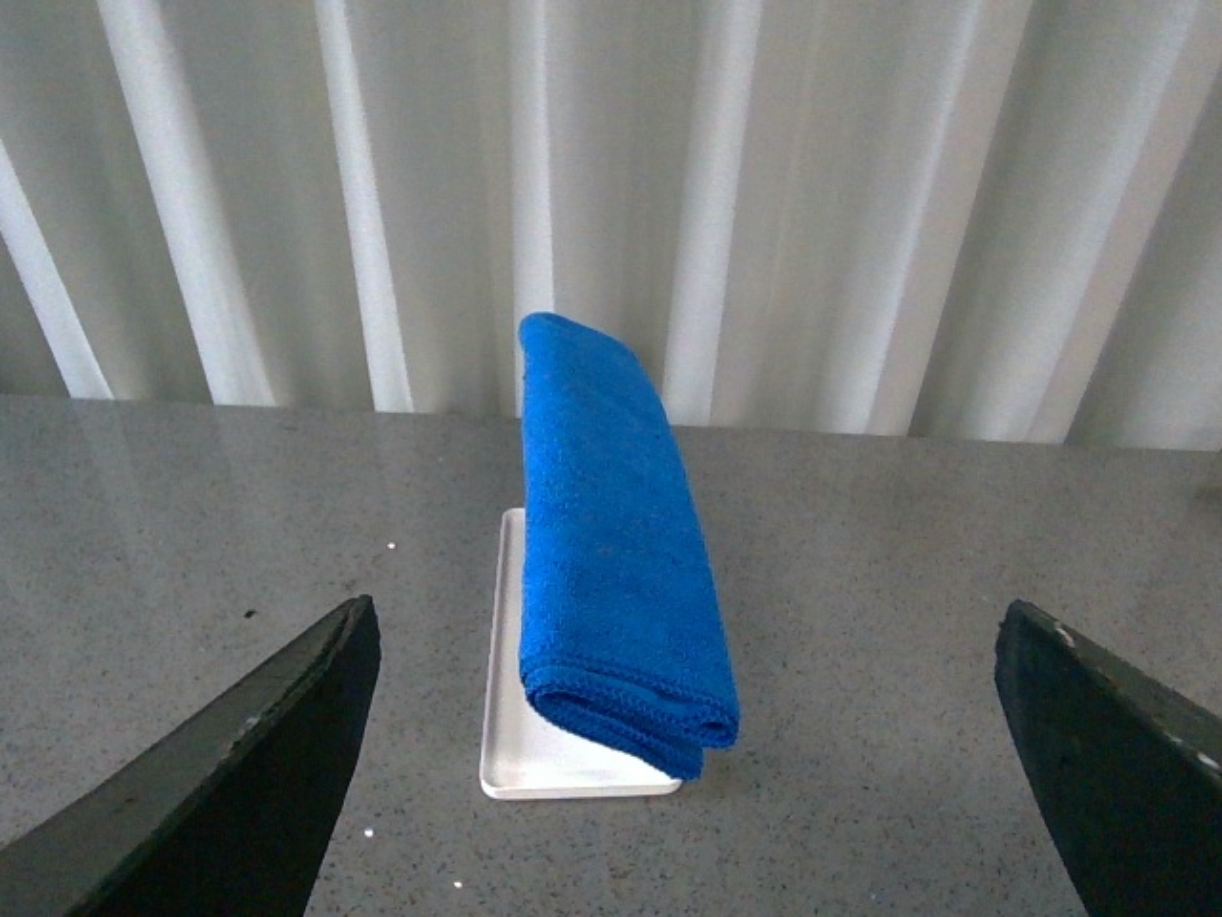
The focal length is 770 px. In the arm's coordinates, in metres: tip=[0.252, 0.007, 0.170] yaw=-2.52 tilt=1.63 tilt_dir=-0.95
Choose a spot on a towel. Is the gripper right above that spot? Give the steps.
Towel: at (611, 537)
Where the gripper would land: below the picture
Gap right in the picture ≈ -0.004 m
Gap up in the picture ≈ 0.218 m
Picture right, in the arm's axes = (cos(yaw), sin(yaw)) = (cos(-2.52), sin(-2.52)) = (-0.813, -0.582)
Picture up, in the arm's axes = (-sin(yaw), cos(yaw)) = (0.582, -0.813)
Move = gap right * picture right + gap up * picture up = -0.004 * (-0.813, -0.582) + 0.218 * (0.582, -0.813) = (0.130, -0.175) m
Target = tip + move = (0.252, 0.007) + (0.130, -0.175) = (0.382, -0.168) m
Length of the move = sqrt(0.130^2 + (-0.175)^2) = 0.218 m
Lined up (within 0.02 m)? 0.218 >= 0.02, so no
